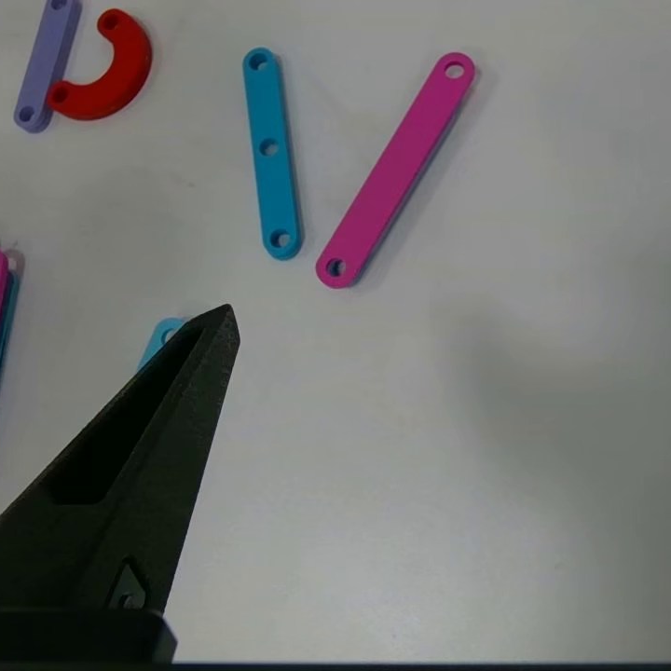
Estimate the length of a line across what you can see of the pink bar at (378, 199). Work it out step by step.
Physical size ≈ 13.0 cm
Edge pixels: (327, 285), (466, 56)
Apparent size = √((466 - 327)² + (285 - 56)²) = 268 px
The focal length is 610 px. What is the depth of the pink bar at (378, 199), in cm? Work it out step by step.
Depth = focal length · physical size / apparent size = 610 · 13.0 / 268 = 29.6 cm
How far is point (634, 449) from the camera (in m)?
0.256
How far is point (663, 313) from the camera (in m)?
0.266
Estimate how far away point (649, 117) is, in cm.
28.5
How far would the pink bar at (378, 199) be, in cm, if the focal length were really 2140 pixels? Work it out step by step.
Depth = focal length · physical size / apparent size = 2140 · 13.0 / 268 = 103.8 cm
